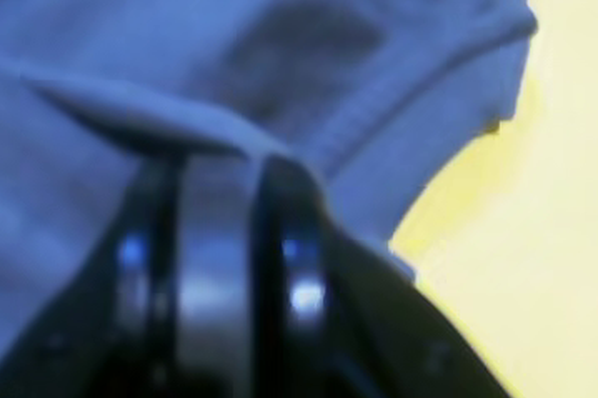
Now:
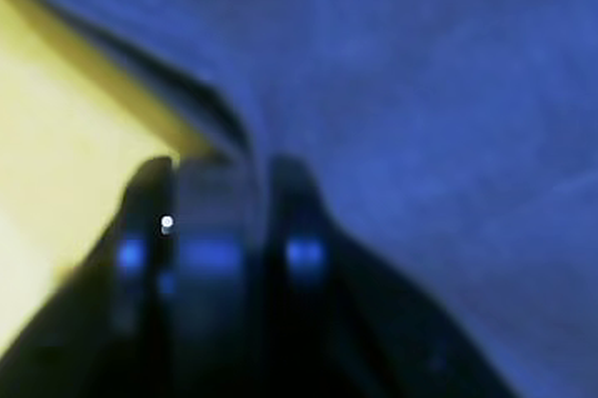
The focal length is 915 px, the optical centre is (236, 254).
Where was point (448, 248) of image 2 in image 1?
out of view
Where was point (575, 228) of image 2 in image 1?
out of view
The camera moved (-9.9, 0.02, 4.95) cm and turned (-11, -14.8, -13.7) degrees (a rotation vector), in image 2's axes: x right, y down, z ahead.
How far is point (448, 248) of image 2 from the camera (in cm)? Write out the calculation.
Same point in image 1: out of view, so can't triangulate
Estimated depth ≈ 11.8 cm
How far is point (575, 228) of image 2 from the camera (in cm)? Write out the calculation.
Same point in image 1: out of view, so can't triangulate
Estimated depth ≈ 12.0 cm
